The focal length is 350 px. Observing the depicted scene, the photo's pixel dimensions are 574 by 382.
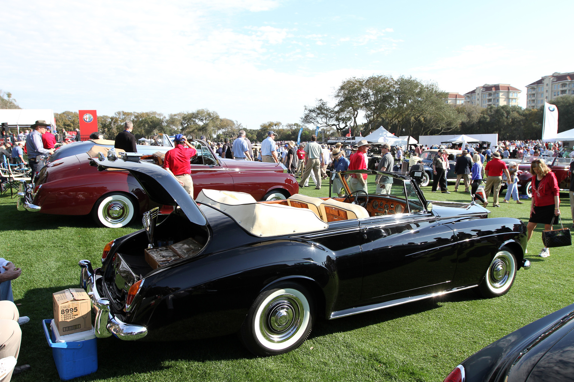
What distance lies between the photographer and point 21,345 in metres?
2.83

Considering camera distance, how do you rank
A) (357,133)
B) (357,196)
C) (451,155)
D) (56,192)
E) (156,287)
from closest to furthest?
(156,287)
(357,196)
(56,192)
(451,155)
(357,133)

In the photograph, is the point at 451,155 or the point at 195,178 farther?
the point at 451,155

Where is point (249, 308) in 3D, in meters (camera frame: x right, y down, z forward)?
(-0.28, 0.88, 2.58)

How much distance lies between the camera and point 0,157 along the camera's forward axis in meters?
11.8

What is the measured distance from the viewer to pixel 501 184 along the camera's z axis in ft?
37.5

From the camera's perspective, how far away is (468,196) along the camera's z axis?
12.7 m

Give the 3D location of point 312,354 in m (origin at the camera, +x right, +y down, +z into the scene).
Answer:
(0.21, 1.34, 2.83)

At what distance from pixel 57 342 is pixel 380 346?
2.46 m

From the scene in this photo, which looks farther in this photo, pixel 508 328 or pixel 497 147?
pixel 497 147

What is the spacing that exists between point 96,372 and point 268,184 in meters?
5.34

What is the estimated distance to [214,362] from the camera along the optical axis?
269 centimetres

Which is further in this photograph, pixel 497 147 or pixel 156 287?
pixel 497 147

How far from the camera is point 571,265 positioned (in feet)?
17.0

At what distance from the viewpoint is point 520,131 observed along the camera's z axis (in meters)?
66.0

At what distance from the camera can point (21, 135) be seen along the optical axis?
2188 cm

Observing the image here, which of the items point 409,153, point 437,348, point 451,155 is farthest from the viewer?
point 409,153

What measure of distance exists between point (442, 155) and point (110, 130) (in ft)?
183

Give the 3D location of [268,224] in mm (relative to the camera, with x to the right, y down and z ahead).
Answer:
(-157, 281, 2895)

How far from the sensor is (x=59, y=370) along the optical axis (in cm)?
244

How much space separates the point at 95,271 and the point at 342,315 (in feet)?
7.74

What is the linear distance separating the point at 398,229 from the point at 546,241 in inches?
122

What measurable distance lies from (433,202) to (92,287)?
375 centimetres
